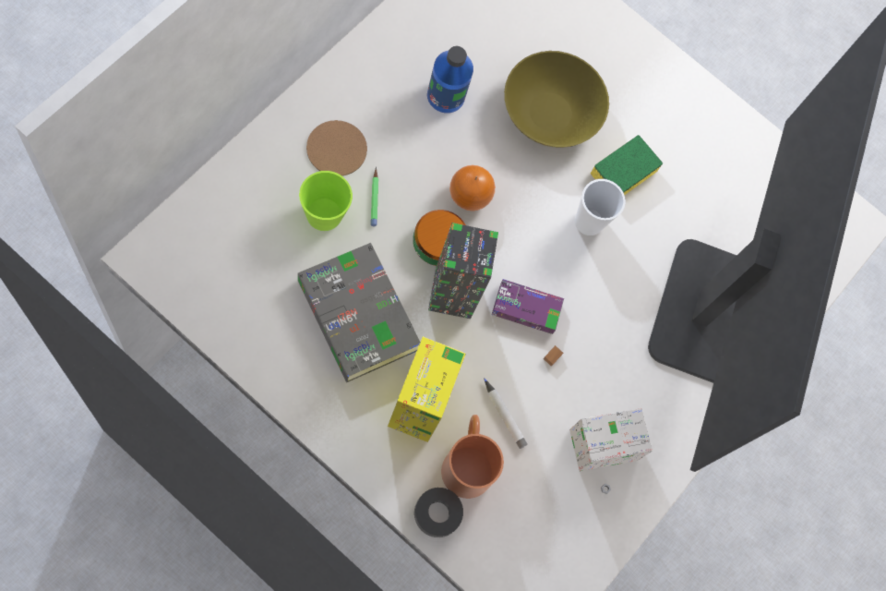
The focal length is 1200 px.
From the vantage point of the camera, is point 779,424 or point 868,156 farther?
point 868,156

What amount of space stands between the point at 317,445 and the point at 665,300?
23.47 inches

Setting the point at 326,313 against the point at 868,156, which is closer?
the point at 326,313

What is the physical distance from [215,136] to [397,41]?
0.341 m

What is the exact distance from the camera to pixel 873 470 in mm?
2725

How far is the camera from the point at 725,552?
2621 millimetres

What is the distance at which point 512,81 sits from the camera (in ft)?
6.435

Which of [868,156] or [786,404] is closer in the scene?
[786,404]

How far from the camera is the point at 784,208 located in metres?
1.704

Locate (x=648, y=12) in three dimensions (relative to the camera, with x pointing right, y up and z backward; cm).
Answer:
(52.1, 71.8, -303.7)

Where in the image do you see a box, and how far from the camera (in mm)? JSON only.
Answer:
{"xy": [426, 390], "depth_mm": 1645}

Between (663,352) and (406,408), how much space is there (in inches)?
17.97

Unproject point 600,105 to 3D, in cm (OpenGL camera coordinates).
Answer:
(25.9, 31.2, -196.9)

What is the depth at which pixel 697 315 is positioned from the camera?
1.872m

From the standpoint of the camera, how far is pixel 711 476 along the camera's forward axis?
2672mm

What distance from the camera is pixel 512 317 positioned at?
1.850 m

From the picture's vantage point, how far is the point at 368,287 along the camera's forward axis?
5.968ft

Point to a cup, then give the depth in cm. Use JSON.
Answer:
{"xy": [600, 204], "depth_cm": 192.2}

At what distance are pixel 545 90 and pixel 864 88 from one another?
0.600 metres
